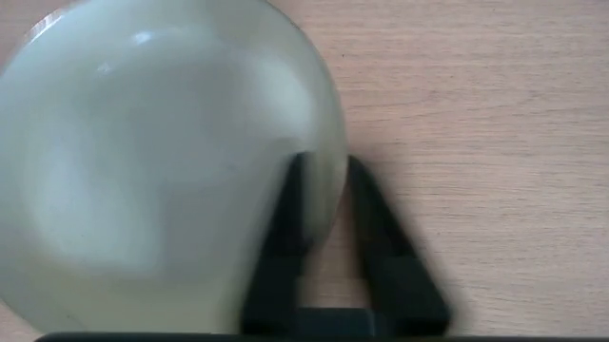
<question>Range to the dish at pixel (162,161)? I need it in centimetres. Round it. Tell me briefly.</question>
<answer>15 cm from the camera.</answer>
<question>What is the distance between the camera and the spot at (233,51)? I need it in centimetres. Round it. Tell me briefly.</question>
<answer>Roughly 15 cm from the viewpoint.</answer>
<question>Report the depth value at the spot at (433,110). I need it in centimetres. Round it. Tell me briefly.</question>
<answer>Approximately 15 cm.</answer>
